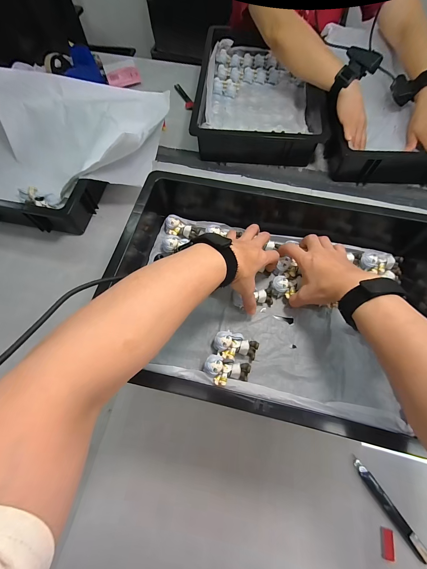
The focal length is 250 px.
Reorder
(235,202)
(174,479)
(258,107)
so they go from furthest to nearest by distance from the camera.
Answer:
(258,107)
(235,202)
(174,479)

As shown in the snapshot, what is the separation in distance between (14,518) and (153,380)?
26.5cm

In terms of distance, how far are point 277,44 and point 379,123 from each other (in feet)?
1.045

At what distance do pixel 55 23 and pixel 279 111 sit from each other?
70.1cm

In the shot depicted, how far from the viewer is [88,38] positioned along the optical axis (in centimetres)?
196.1

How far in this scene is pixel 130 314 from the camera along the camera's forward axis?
0.179 metres

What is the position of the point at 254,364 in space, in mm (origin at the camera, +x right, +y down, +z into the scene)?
(60, 116, 365)

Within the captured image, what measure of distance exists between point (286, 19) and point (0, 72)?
0.639 m

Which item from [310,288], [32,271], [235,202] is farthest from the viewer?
[32,271]

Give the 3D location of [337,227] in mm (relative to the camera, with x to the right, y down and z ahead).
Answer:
(220, -100, 443)

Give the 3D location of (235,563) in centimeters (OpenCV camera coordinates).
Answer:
(3.0, 37.3, 33.3)

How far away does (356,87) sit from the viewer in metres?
0.531

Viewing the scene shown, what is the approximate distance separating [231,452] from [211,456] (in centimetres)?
3.2

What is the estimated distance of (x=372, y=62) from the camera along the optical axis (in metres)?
0.524

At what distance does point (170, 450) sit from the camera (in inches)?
15.17

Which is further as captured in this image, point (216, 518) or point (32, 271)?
point (32, 271)

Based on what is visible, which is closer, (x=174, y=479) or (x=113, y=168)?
(x=174, y=479)

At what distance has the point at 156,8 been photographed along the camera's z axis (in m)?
1.369

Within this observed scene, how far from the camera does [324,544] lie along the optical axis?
347 mm

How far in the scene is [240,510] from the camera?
0.355 metres

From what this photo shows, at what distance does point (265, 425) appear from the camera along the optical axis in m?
0.398

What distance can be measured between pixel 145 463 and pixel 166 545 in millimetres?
100

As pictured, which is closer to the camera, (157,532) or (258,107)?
(157,532)
